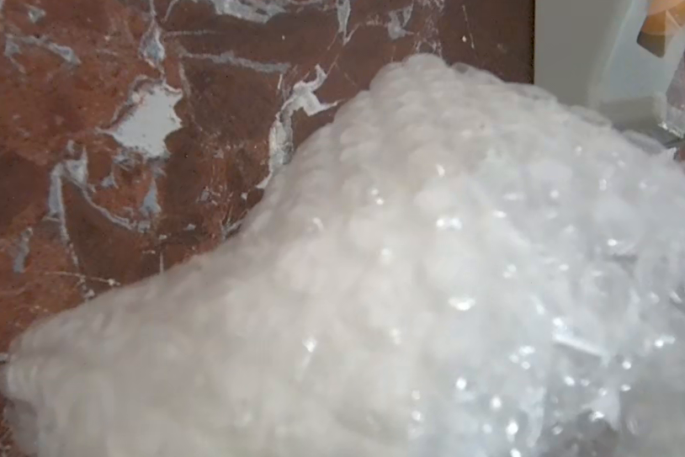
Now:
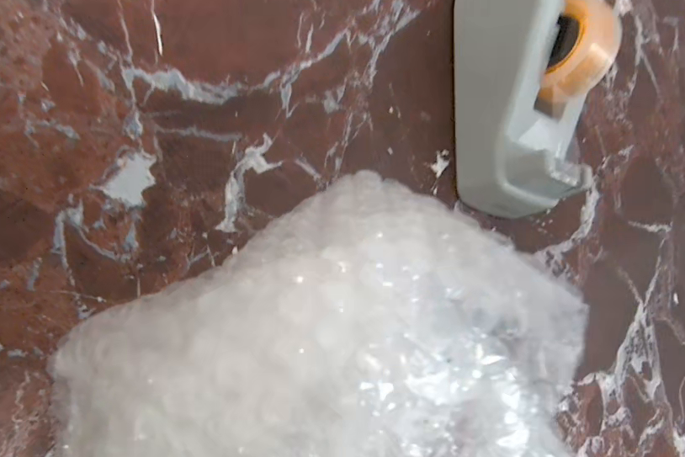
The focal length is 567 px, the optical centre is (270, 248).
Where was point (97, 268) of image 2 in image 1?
[107, 241]
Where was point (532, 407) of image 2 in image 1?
moved
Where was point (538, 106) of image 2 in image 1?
[641, 39]
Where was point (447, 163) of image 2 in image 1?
hidden
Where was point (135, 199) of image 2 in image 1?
[155, 148]
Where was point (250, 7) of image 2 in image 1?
out of view
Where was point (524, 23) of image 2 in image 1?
out of view
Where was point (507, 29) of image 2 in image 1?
out of view
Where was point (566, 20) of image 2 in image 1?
out of view
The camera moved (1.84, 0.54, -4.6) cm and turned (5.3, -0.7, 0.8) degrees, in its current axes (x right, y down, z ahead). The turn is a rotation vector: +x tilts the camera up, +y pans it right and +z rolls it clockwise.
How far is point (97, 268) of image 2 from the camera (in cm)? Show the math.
Same point in image 1: (107, 241)
Lens distortion: small
With the camera's turn undone = (107, 241) rotated by (-5.3, 0.7, -0.8) degrees = (114, 296)
Parallax in y = 296 − 268 = 28 px
Pixels from centre = 296 − 248 = 48 px
Depth = (focal length × move down − pixels from centre × move ahead) / parallax = (567 × 0.54 − 48 × (-4.6)) / 28 = (306.18 − (-220.8)) / 28 = 526.98 / 28 = 18.8 cm
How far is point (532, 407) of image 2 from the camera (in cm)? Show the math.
Same point in image 1: it moved, so can't triangulate
Depth ≈ 14.0 cm
